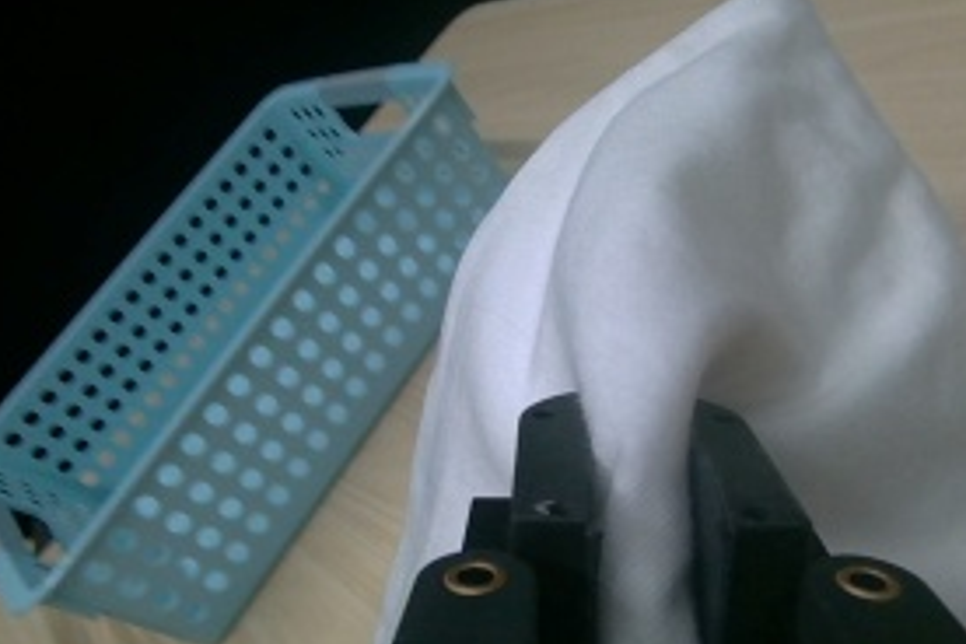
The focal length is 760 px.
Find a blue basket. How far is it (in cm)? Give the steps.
Location: (155, 460)
Opposite edges: (51, 604), (435, 65)
Size in the image = sqrt((435 - 51)**2 + (604 - 65)**2) = 662 px
Real size ~ 28.5 cm
Depth = focal length * real size / size in the image = 760 * 28.5 / 662 = 32.7 cm
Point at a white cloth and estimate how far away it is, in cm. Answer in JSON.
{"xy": [715, 260], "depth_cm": 9.9}
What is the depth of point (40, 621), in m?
0.453
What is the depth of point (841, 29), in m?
0.354
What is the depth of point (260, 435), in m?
0.332
